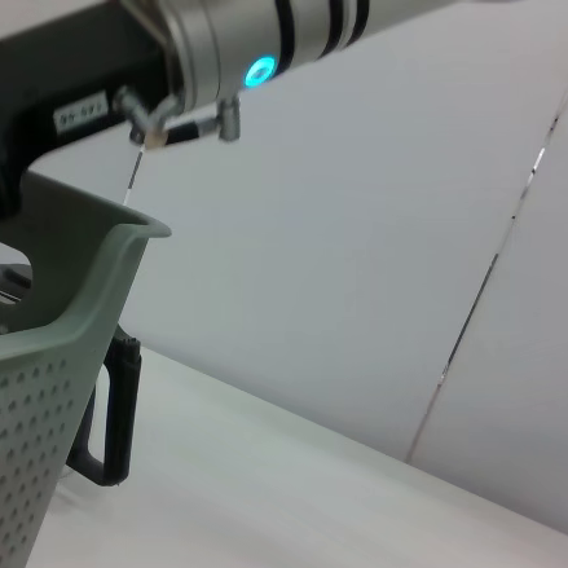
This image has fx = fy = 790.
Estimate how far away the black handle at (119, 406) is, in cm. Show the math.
Real span ≈ 8.5 cm
Endpoints: (92, 481), (141, 350)
Span in the image = √((141 - 92)² + (481 - 350)²) = 140 px
Distance = focal length · real span / span in the image = 790 · 8.5 / 140 = 48.0 cm
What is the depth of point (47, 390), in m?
0.277
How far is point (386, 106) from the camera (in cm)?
79.3
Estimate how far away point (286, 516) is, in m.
0.582
